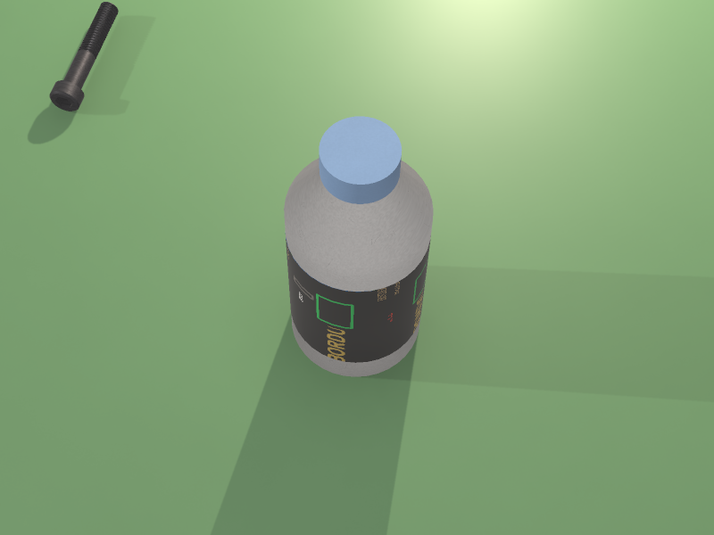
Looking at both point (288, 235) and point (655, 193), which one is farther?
point (655, 193)

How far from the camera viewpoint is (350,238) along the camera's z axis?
18.28 inches

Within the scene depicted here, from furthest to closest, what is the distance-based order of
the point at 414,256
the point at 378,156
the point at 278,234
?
1. the point at 278,234
2. the point at 414,256
3. the point at 378,156

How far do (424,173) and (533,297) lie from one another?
0.08m

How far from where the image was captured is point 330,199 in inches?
18.12

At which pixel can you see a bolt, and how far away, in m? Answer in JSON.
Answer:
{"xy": [84, 60], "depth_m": 0.622}

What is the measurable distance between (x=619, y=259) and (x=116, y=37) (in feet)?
0.92

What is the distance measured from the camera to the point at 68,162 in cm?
60.7

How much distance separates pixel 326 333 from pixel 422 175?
0.12 metres

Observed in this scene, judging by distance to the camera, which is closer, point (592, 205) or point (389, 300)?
point (389, 300)

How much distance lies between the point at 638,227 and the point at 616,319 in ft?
0.17

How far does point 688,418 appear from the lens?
545 millimetres

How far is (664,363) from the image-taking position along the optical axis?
1.830ft

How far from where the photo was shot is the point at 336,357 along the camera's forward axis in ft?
1.76

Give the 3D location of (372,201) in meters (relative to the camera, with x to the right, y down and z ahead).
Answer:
(0.006, -0.024, 0.454)

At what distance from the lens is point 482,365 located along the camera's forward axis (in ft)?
1.82

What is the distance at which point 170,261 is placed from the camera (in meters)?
0.58

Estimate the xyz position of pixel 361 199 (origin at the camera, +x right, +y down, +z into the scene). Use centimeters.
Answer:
(0.2, -2.5, 45.2)
